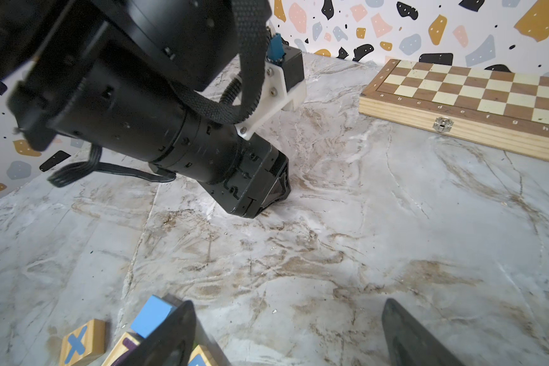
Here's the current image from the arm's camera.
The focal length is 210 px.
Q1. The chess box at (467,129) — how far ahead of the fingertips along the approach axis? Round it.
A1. ~21 cm

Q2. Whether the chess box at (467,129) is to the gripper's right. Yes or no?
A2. yes

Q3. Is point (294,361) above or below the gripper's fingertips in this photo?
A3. below

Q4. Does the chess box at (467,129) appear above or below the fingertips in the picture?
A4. above

